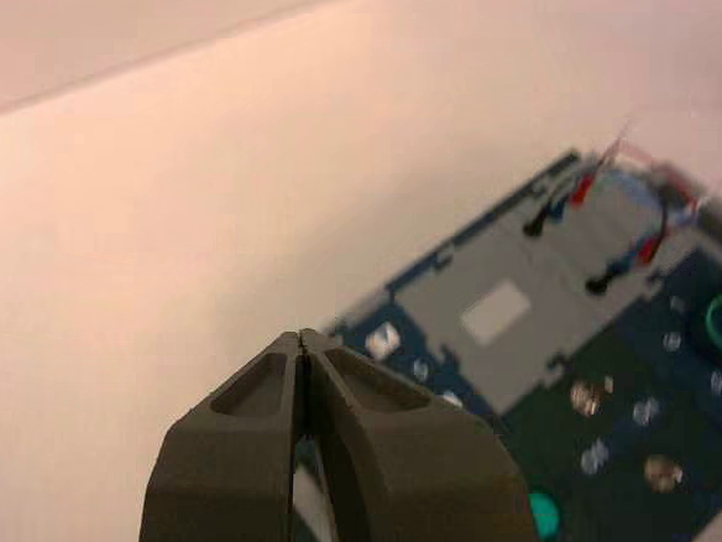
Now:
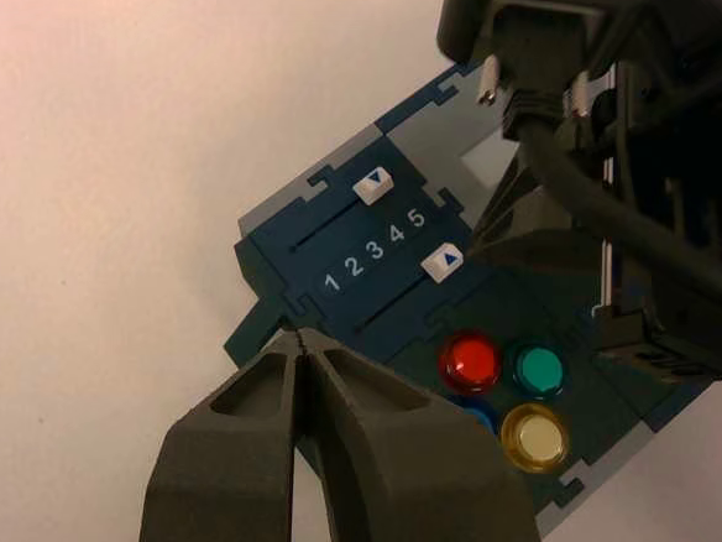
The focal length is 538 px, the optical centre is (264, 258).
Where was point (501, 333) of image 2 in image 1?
hidden
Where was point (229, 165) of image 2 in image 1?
[255, 311]
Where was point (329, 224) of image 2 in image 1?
hidden
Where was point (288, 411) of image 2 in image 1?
on the gripper
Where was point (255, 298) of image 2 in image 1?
hidden
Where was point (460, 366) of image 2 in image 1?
hidden
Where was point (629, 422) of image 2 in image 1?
out of view
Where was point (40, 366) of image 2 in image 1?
[74, 497]
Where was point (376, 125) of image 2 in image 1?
[384, 286]
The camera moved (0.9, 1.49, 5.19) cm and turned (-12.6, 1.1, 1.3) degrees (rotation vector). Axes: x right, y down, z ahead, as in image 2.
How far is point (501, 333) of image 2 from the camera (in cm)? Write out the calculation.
Match in image 1: hidden, so can't triangulate
Estimated depth ≈ 27.8 cm
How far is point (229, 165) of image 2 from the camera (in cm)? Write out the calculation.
Match in image 1: (255, 311)
Lens distortion: small
Corrected for the turn = (255, 311) rotated by (12.6, -1.1, -1.3) degrees = (244, 193)
Disparity in y = 193 - 165 = 28 px
Pixels from centre = 193 - 258 = -65 px
Depth = (focal length * move down - pixels from centre * move ahead) / disparity = (538 * 1.49 - (-65) * 5.19) / 28 = (801.62 - (-337.35)) / 28 = 1138.97 / 28 = 40.7 cm
